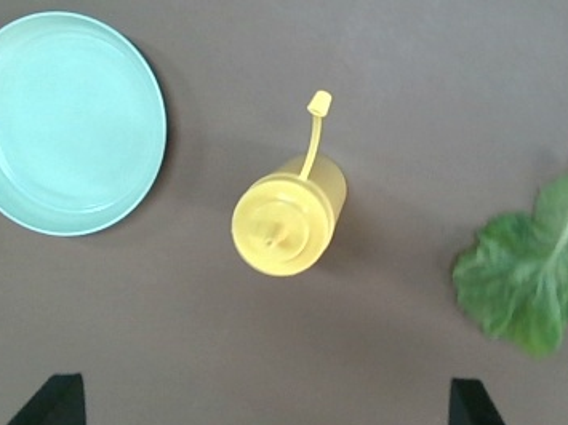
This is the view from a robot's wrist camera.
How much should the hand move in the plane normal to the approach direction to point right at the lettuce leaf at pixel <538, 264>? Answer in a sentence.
It's 19.9 centimeters right and 5.9 centimeters down in the gripper's frame.
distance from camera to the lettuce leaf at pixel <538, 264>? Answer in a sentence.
The range from the camera to the lettuce leaf at pixel <538, 264> is 51.0 centimeters.
